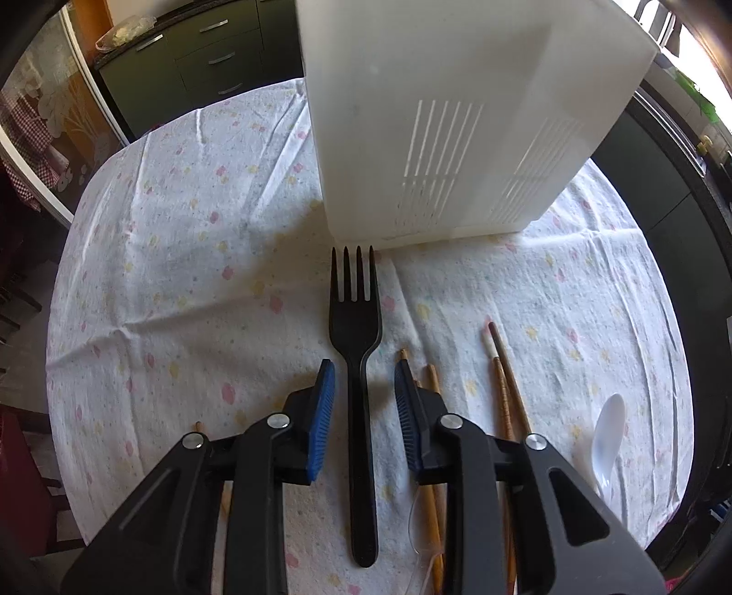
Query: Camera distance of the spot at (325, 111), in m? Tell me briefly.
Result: The z-distance from the camera to the spot at (325, 111) is 0.070m.
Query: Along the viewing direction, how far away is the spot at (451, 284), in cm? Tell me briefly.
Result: Measured from the camera, the spot at (451, 284) is 15.1cm away.
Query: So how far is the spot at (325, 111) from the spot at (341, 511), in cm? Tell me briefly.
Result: The estimated distance from the spot at (341, 511) to the spot at (325, 111) is 16.4cm.
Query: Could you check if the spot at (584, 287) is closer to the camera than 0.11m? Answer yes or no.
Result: No.
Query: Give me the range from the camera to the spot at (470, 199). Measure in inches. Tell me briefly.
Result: Along the camera's viewing axis, the spot at (470, 199) is 4.8in out.
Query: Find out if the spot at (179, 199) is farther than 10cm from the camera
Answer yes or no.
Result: Yes.
